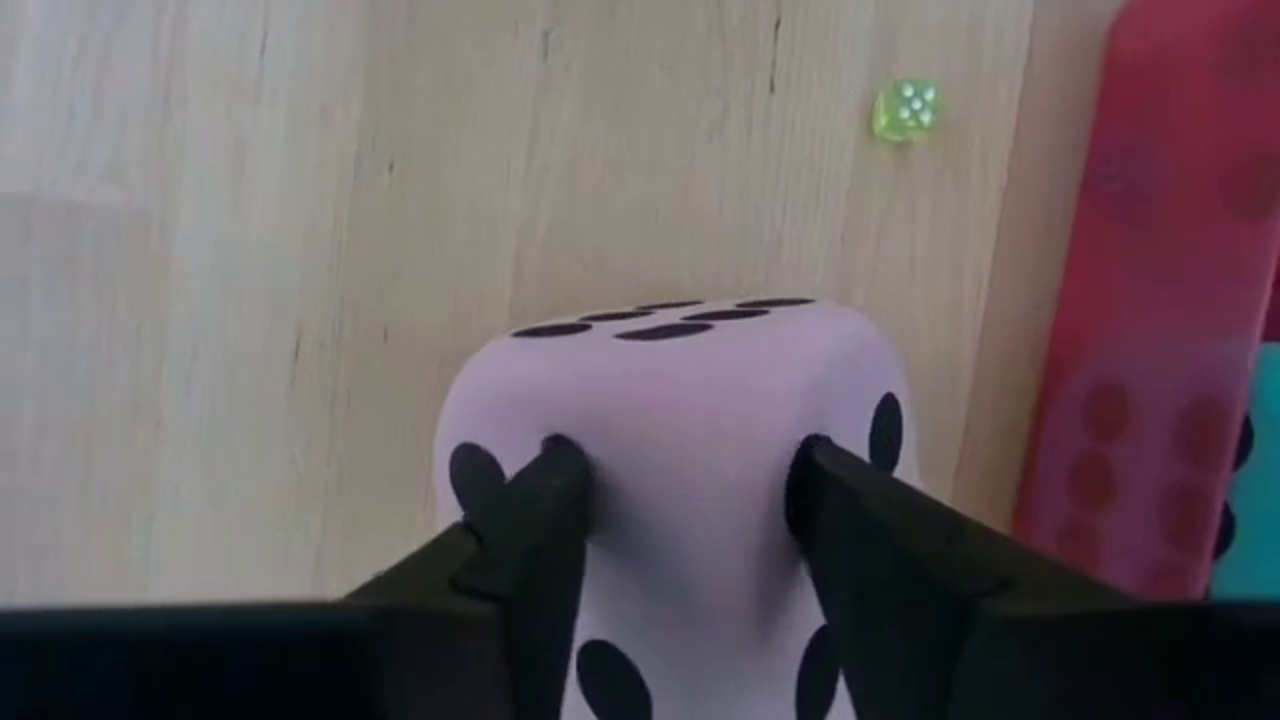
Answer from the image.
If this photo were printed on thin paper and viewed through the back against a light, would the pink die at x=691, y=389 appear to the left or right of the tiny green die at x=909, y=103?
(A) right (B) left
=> A
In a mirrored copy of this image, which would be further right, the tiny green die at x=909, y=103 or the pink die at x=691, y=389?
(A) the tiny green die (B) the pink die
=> B
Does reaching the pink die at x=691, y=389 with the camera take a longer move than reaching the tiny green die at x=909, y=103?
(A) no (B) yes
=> A
